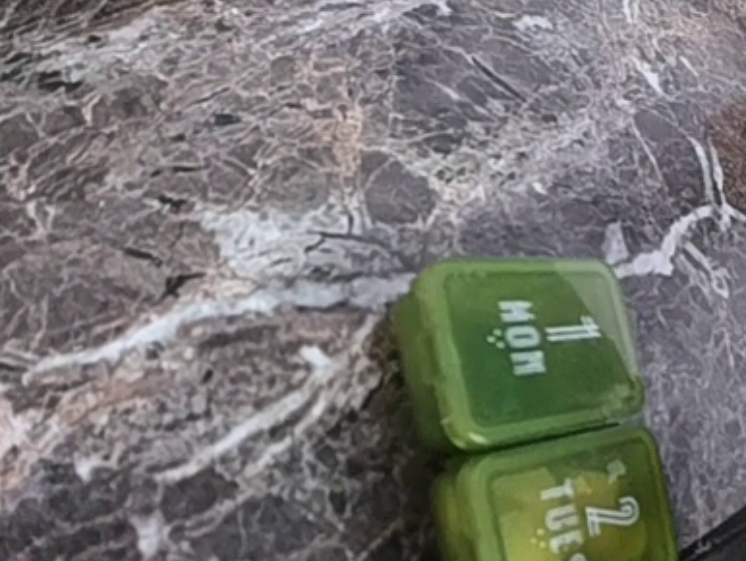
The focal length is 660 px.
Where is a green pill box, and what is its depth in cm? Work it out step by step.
Location: (516, 349)
Edge pixels: (499, 261), (535, 437)
Size in the image = sqrt((535 - 499)^2 + (437 - 261)^2) = 180 px
Real size: about 2.8 cm
Depth = focal length * real size / size in the image = 660 * 2.8 / 180 = 10.3 cm
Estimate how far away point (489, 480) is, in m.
0.091
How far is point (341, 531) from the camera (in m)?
0.104
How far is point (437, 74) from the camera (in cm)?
14.1
